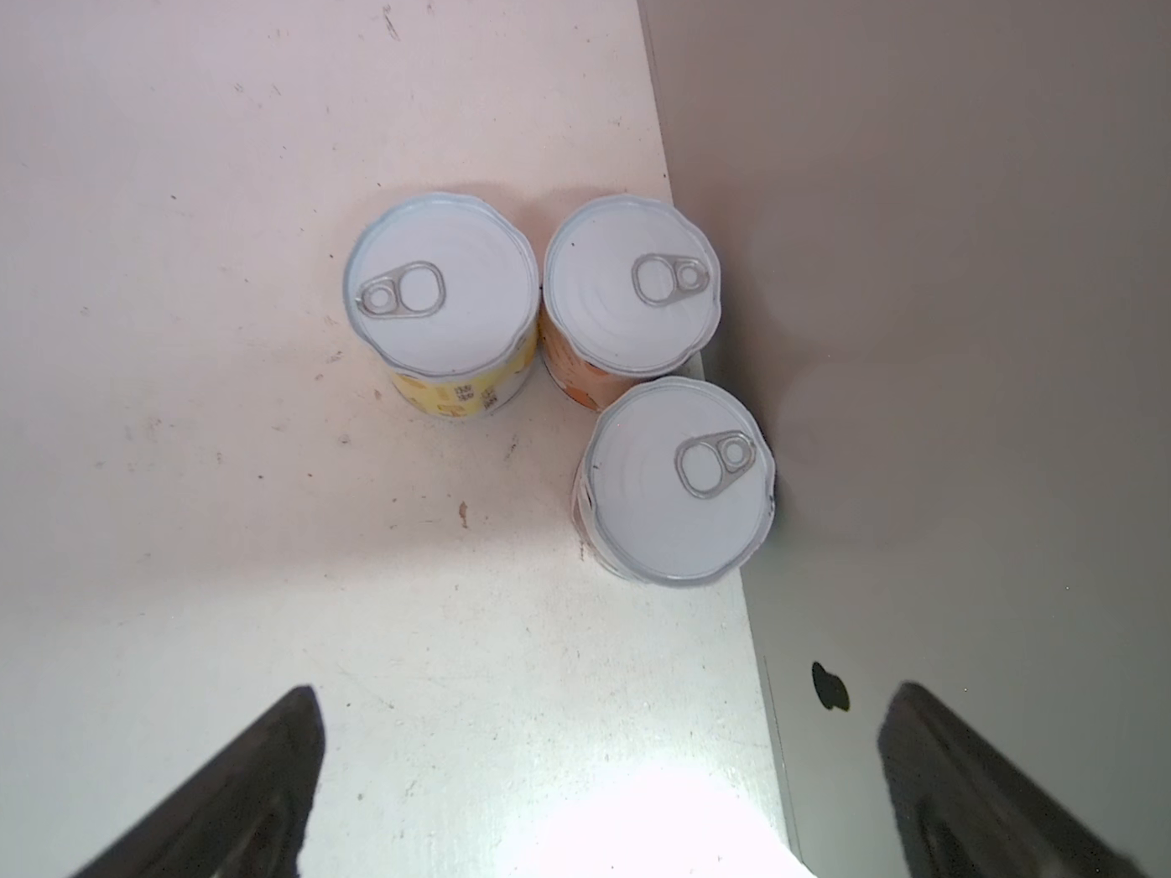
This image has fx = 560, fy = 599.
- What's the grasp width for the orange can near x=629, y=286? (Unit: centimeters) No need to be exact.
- The orange can near x=629, y=286 is roughly 8cm across.
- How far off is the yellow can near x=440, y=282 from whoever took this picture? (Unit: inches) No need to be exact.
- Seen from the camera, the yellow can near x=440, y=282 lies at a depth of 9in.
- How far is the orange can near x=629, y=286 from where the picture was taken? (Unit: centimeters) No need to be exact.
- Along the camera's viewing axis, the orange can near x=629, y=286 is 23cm out.
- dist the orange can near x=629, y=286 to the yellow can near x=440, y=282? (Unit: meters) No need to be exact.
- The direct distance between the orange can near x=629, y=286 and the yellow can near x=440, y=282 works out to 0.07m.
